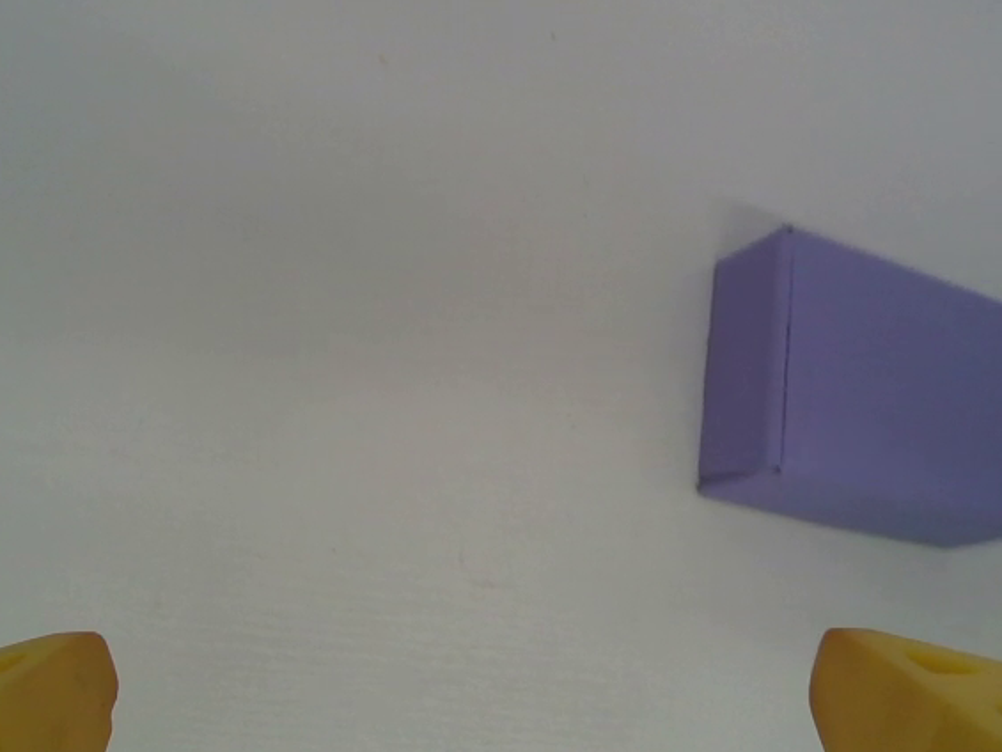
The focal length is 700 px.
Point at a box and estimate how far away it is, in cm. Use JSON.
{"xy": [809, 415], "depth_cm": 25.2}
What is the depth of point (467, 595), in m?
0.256
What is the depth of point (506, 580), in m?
0.262
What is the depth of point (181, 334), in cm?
24.1
